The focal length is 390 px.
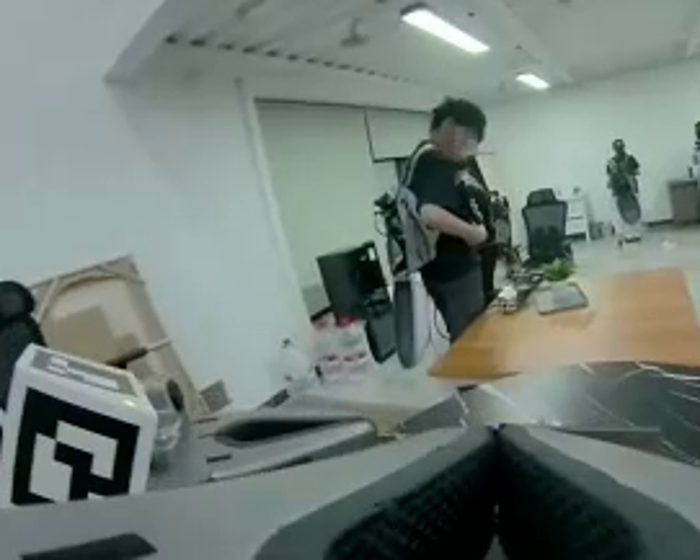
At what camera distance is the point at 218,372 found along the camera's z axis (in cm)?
323.9

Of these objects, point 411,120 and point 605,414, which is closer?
point 605,414

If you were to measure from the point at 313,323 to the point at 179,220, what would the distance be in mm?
1541

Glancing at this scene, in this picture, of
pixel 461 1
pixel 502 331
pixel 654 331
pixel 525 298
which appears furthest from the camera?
pixel 461 1

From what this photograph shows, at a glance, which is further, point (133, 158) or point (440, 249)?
point (133, 158)

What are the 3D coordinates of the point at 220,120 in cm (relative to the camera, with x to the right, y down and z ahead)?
(-116.6, -132.4, 334.0)

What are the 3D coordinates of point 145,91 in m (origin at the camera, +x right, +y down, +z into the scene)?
(-1.631, -1.346, 2.851)

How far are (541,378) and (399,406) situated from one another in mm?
2162

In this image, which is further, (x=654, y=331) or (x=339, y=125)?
(x=339, y=125)

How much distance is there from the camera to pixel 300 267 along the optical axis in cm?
398.2

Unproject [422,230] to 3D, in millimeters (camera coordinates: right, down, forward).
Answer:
(326, -225, 1794)

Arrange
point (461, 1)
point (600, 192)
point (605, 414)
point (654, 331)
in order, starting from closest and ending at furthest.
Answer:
point (605, 414)
point (654, 331)
point (461, 1)
point (600, 192)

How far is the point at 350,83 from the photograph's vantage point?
13.960 feet

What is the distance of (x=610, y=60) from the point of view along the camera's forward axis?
155.96 inches

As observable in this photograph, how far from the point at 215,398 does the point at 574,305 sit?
8.982 ft

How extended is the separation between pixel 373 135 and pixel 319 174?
109.3 cm

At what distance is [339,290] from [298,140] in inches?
62.35

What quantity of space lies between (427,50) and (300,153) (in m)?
1.765

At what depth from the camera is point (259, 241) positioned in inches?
142.27

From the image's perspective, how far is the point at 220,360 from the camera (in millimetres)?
3261

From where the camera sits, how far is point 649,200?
14.249ft

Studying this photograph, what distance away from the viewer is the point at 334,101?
13.588 feet

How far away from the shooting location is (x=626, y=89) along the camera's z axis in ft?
13.495
